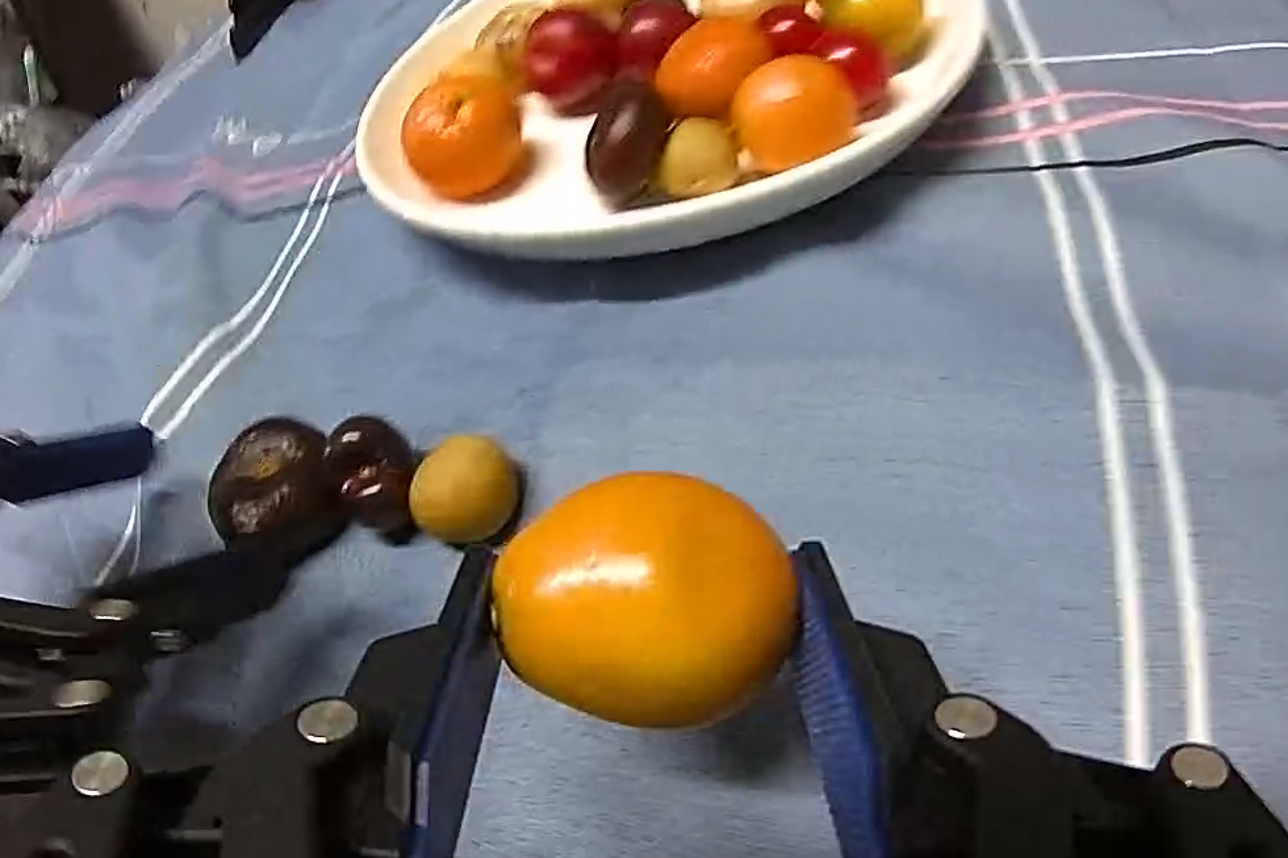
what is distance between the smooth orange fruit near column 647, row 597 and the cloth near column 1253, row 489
approx. 0.144 m
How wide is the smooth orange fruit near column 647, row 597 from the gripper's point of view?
approx. 0.042 m
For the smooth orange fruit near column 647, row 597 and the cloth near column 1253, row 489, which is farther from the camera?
the cloth
